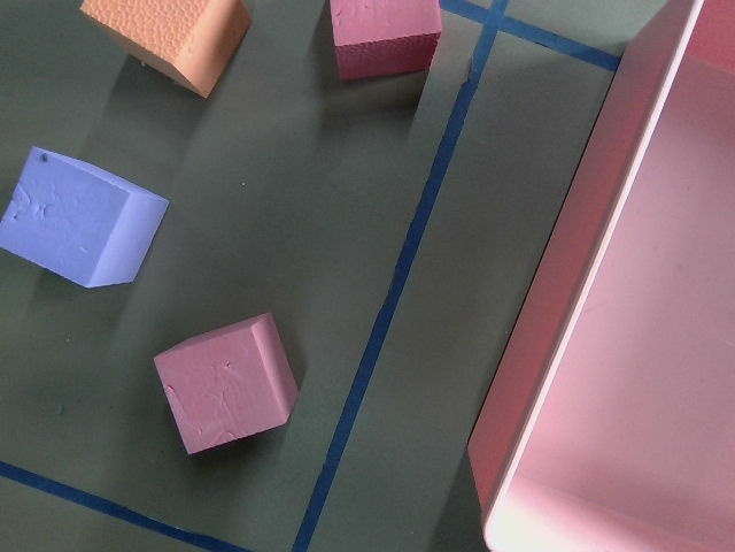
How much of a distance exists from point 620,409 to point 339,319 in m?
0.20

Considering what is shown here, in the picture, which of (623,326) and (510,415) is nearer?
(510,415)

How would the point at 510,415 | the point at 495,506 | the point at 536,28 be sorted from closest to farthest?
the point at 495,506 < the point at 510,415 < the point at 536,28

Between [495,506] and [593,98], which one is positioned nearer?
[495,506]

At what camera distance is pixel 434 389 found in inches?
14.11

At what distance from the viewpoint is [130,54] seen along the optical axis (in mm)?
349

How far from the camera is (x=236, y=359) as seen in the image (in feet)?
0.98

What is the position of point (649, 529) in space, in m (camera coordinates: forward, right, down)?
(0.354, 0.187, 0.171)

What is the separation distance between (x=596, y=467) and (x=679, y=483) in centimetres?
5.8

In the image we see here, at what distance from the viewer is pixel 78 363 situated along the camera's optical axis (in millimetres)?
358

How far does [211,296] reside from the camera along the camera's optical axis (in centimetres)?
35.6

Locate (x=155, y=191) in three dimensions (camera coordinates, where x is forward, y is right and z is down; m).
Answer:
(0.353, -0.142, -0.055)

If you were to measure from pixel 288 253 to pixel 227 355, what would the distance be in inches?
3.36

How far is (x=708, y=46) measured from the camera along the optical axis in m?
0.33

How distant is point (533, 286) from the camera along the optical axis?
34.6 centimetres

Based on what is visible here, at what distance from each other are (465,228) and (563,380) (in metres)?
0.12

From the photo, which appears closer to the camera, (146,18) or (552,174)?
(146,18)

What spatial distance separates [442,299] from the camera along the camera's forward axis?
356 mm

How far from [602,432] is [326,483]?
189 millimetres

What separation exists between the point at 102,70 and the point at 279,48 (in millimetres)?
118

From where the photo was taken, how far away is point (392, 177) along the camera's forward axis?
0.35m

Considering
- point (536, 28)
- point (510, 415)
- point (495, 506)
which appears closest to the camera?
point (495, 506)

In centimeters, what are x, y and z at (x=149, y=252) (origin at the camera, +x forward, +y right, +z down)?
(35.5, -14.6, -1.5)
